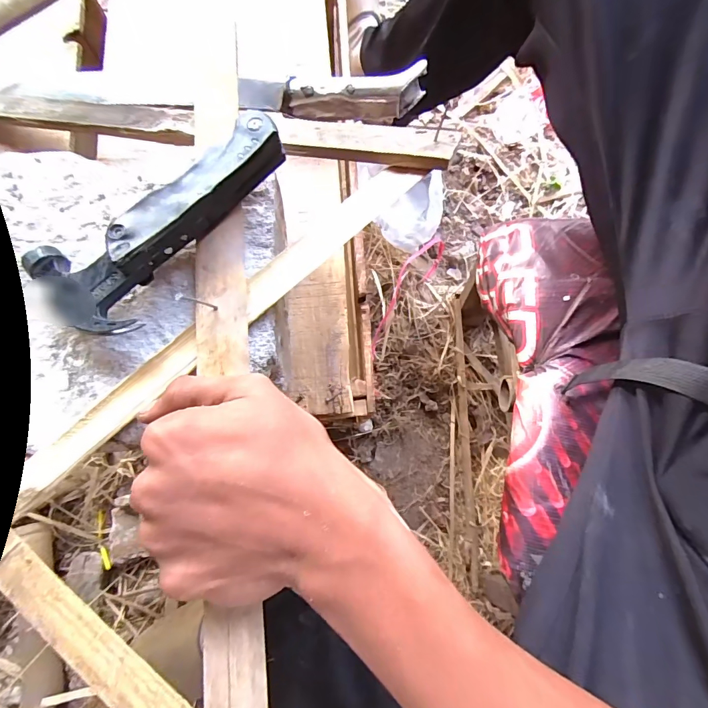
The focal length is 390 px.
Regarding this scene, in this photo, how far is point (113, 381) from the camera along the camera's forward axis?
22.5 centimetres

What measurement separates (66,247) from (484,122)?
0.778 m

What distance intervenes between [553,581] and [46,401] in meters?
0.331

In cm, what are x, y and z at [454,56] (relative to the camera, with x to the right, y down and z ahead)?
(13.3, -39.4, 52.1)

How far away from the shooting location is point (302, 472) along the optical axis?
0.574 feet

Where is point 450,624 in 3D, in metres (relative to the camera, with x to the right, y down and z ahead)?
(0.039, 0.109, 0.158)

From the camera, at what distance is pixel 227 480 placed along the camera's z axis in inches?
6.53

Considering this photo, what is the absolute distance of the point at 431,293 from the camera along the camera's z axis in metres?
0.689

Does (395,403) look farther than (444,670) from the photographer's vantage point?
Yes

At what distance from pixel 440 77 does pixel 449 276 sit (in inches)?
11.80

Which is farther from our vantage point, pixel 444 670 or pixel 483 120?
pixel 483 120

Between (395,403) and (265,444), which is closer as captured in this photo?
(265,444)

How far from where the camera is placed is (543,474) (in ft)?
1.238

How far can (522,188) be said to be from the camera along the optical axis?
738 millimetres

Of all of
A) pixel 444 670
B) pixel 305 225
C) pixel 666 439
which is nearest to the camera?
pixel 444 670

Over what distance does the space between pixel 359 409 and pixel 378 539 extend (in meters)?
0.161

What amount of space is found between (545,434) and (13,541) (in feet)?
1.337

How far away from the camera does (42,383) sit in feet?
0.726

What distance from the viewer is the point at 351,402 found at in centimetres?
31.6

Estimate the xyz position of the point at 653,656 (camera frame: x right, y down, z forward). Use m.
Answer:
(0.167, 0.168, 0.220)

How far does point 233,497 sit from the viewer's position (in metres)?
0.166

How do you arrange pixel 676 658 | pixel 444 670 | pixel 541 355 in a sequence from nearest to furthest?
pixel 444 670, pixel 676 658, pixel 541 355

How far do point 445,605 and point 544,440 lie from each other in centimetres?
27.2
